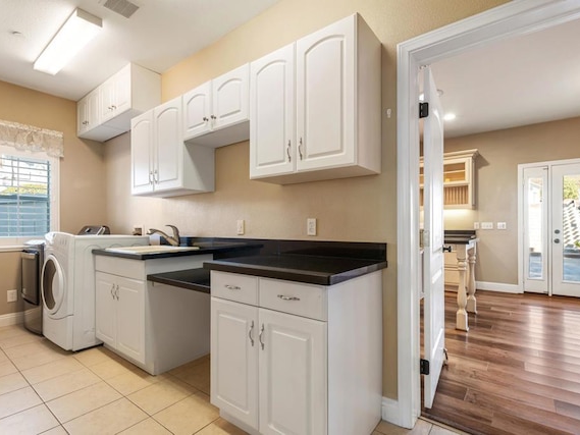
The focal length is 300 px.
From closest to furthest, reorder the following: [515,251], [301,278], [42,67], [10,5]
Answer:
[301,278], [10,5], [42,67], [515,251]

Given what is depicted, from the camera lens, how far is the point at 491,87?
3293mm

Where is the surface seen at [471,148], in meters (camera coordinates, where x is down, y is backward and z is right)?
(-1.15, -4.96, 3.02)

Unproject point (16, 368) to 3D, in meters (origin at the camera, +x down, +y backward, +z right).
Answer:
(1.15, -2.41, -2.09)

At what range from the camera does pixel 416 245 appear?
169 centimetres

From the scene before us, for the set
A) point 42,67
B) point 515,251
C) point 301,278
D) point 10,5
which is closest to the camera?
point 301,278

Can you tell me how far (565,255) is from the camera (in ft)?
14.3

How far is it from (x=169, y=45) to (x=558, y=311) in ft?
17.2

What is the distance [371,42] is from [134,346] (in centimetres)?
255

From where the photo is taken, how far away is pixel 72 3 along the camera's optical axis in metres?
2.23

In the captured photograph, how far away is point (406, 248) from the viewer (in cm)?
165

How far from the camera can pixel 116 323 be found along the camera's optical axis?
2.45 m

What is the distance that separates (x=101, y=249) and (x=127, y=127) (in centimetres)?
161

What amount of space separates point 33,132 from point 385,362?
4340mm

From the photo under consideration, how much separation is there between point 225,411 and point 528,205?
5.11m

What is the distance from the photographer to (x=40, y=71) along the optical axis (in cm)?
320

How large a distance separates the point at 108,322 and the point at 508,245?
5.36 metres

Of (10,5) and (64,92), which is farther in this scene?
(64,92)

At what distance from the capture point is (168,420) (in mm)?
1727

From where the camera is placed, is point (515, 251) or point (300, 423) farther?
point (515, 251)

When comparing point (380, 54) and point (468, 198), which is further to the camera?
point (468, 198)

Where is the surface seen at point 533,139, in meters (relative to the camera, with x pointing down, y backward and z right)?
(-1.19, -4.48, 3.69)

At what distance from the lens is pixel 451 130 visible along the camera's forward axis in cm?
478
